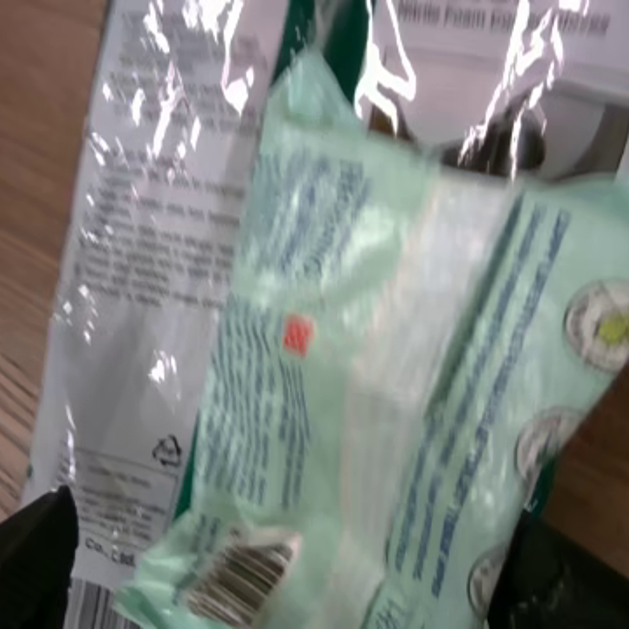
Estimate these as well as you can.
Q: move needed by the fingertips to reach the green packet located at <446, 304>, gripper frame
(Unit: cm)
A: 2.6 cm right, then 3.7 cm up, then 0.6 cm forward
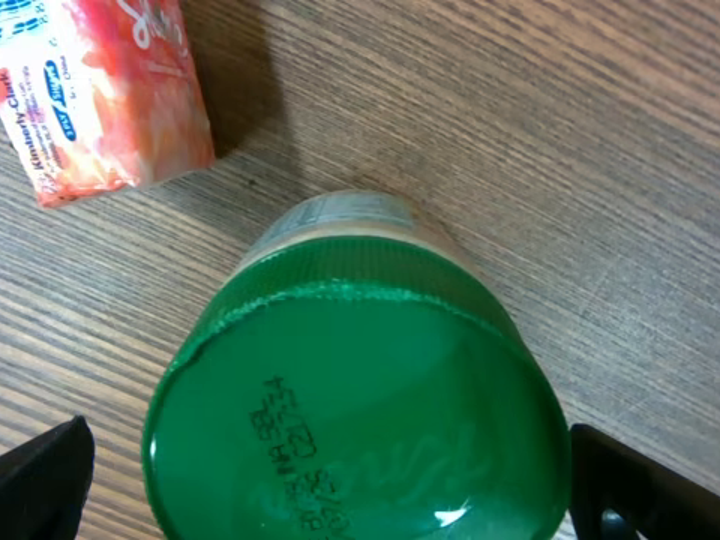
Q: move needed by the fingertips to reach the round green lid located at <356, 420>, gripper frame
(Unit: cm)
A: 0.5 cm right, then 2.0 cm up, then 1.5 cm back
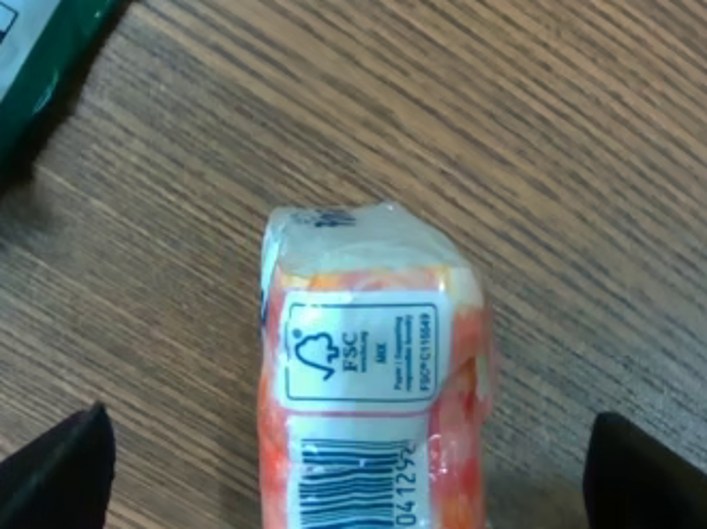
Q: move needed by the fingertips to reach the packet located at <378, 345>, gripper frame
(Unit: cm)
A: 0.3 cm right, then 2.5 cm up, then 1.1 cm back
